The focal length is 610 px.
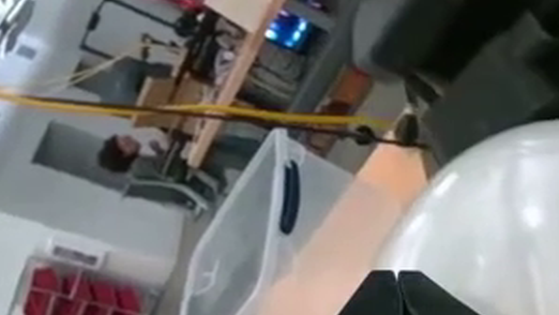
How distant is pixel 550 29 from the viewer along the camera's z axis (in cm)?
23.0

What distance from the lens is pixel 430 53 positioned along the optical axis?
25.6 centimetres

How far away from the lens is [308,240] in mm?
864

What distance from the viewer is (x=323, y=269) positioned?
91.0 cm

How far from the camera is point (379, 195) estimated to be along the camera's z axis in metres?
1.033

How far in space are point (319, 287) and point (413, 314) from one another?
854mm

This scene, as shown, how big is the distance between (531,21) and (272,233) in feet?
2.051

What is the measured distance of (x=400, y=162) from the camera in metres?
1.124

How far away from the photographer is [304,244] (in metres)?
0.859

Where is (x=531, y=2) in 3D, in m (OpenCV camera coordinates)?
(0.102, -0.063, 0.239)

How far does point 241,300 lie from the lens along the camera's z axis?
1.062 meters

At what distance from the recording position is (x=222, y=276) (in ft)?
3.822

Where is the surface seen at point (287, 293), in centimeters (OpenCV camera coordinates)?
(1.4, 19.8, 87.6)

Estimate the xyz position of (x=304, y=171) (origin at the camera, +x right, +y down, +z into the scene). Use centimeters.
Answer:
(4.1, 2.2, 92.9)
